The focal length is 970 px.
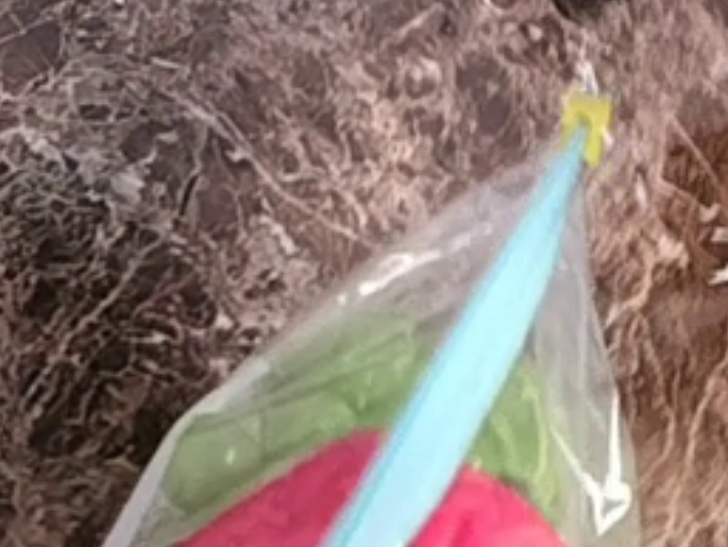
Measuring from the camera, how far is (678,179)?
41.0cm

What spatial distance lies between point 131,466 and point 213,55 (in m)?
0.150

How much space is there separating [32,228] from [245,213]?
0.220 ft

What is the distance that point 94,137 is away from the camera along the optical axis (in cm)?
29.3

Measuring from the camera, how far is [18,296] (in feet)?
0.849

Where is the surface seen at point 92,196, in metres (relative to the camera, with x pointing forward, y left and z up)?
(0.283, 0.081, 0.024)

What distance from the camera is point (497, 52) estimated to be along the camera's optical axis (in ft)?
1.294

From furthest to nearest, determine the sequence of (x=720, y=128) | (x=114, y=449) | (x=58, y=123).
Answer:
(x=720, y=128), (x=58, y=123), (x=114, y=449)

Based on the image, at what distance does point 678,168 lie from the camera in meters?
0.413

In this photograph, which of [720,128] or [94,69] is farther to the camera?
[720,128]

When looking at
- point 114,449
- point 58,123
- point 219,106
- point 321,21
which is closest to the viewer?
point 114,449

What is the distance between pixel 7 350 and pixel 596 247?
22.1 centimetres

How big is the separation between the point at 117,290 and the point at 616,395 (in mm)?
177

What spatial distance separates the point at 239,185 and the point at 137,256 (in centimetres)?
4.5

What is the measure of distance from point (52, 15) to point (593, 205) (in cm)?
21.2

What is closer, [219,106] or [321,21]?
[219,106]

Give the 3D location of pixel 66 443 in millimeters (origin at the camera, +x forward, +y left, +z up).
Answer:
(246, 78, -45)

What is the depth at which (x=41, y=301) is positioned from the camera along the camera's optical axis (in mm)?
261

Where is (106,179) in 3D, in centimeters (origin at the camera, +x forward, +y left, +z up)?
(28.8, 7.7, 2.9)

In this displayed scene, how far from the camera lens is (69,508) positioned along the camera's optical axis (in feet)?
0.781

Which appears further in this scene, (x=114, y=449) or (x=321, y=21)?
(x=321, y=21)

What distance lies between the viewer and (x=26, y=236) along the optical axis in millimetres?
268

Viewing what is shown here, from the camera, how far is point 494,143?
36.7 centimetres
